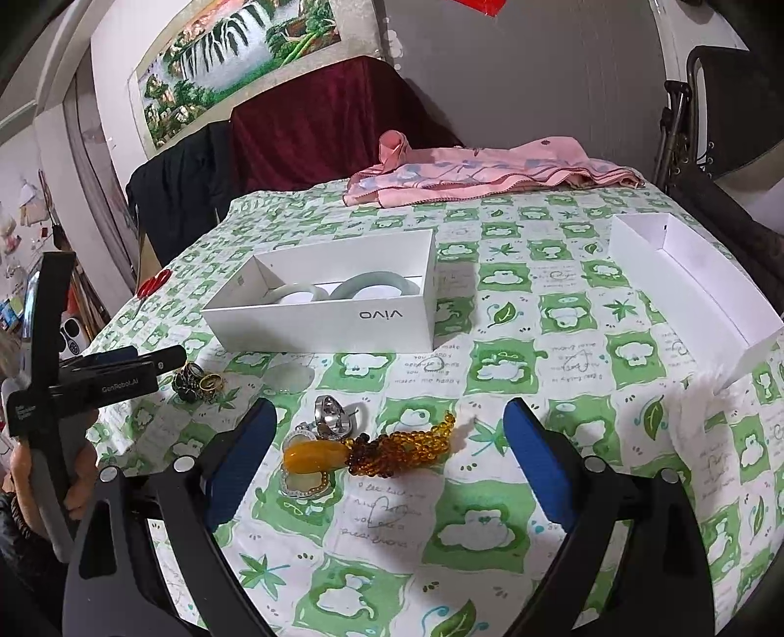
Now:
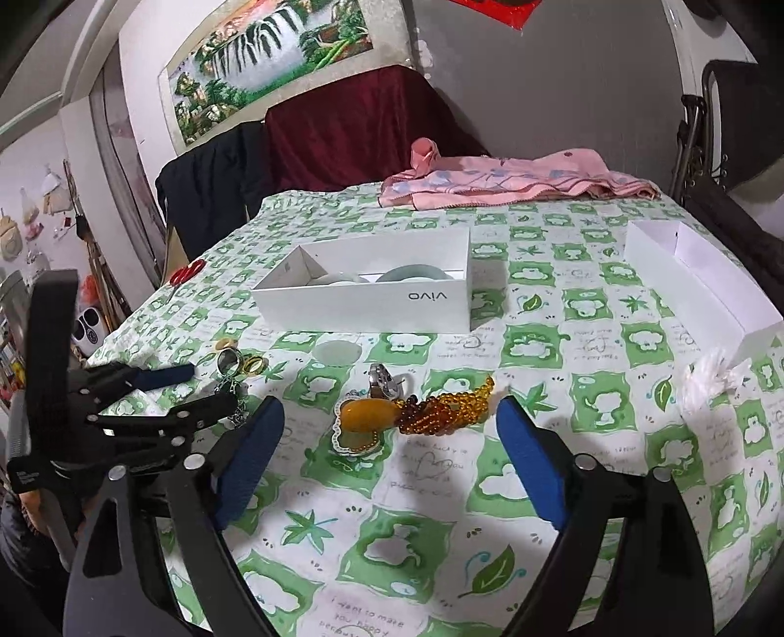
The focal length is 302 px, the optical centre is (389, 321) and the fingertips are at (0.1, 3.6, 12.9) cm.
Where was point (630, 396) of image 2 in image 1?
[616, 423]
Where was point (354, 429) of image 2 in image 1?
[300, 472]
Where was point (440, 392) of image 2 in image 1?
[395, 427]
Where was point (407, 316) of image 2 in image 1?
[362, 335]
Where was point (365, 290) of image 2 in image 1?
[314, 309]
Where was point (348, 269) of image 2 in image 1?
[305, 279]
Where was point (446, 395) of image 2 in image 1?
[400, 433]
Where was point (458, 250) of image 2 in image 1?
[422, 254]
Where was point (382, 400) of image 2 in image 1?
[329, 440]
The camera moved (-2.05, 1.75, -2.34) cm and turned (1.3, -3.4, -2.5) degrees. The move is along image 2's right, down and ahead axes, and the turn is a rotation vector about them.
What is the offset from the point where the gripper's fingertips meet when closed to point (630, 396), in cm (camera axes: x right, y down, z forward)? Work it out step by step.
Same point in image 1: (616, 423)
Lens distortion: too large to triangulate
Estimated depth ≈ 13.5 cm
Right of the camera ≈ 14.6 cm
Down from the camera ≈ 4.5 cm
From the fingertips = (right, down, depth) − fingertips = (14.6, 4.5, 13.5) − (0.1, 3.6, 12.9) = (14.5, 0.9, 0.6) cm
Between the fingers? no
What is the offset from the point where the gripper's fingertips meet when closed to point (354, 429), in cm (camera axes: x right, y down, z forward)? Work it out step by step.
Same point in image 1: (300, 472)
Lens distortion: too large to triangulate
Estimated depth ≈ 15.7 cm
Right of the camera ≈ -1.9 cm
Down from the camera ≈ 5.9 cm
From the fingertips = (right, down, depth) − fingertips = (-1.9, 5.9, 15.7) − (0.1, 3.6, 12.9) = (-2.0, 2.3, 2.8) cm
Between the fingers? no
